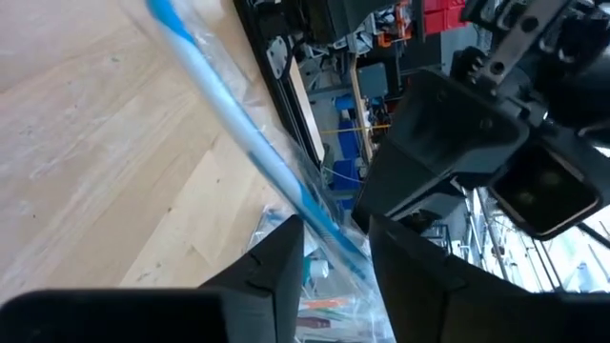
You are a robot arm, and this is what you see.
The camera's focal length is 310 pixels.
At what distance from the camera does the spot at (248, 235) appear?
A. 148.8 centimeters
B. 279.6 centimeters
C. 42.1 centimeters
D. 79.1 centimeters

C. 42.1 centimeters

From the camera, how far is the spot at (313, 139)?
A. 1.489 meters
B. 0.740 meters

B. 0.740 meters

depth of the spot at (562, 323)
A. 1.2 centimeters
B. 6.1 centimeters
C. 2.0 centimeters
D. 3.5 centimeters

D. 3.5 centimeters

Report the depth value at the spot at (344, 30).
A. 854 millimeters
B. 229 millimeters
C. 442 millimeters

C. 442 millimeters

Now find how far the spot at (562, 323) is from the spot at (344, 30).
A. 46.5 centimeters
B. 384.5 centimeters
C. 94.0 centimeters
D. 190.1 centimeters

A. 46.5 centimeters

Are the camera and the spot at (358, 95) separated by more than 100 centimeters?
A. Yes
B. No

A. Yes

